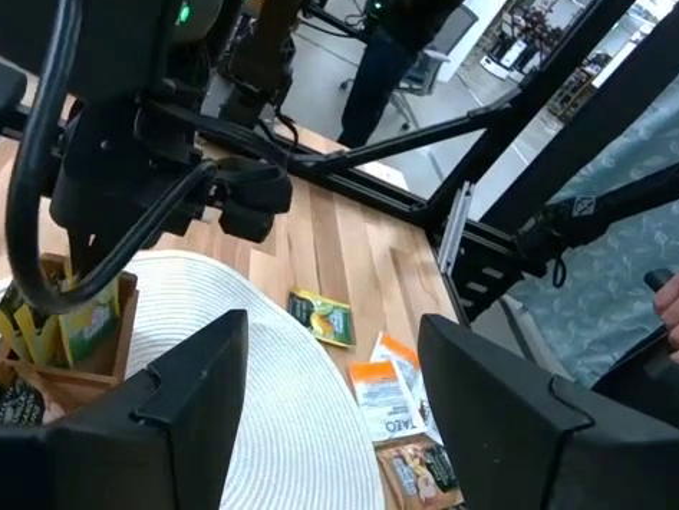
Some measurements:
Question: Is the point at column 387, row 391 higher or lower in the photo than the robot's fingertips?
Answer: The point at column 387, row 391 is lower in the photo.

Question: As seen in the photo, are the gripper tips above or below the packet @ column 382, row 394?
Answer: In the photo, the gripper tips are above the packet @ column 382, row 394.

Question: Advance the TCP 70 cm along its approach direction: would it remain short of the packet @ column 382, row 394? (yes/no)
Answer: no

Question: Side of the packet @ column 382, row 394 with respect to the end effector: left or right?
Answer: Compared with the jaws, the packet @ column 382, row 394 is off to the right.

